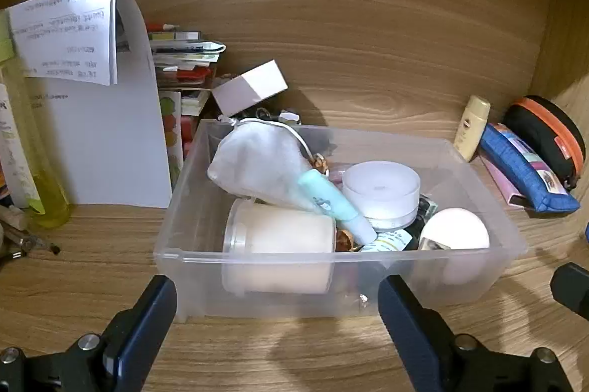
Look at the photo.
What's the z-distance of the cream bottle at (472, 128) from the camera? Around 14.6 inches
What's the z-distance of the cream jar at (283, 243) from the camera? Around 7.2 inches
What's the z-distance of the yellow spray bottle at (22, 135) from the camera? Around 7.8 inches
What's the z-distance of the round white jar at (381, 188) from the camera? Around 9.0 inches
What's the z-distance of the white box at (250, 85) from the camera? Around 11.5 inches
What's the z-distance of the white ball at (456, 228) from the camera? Around 8.5 inches
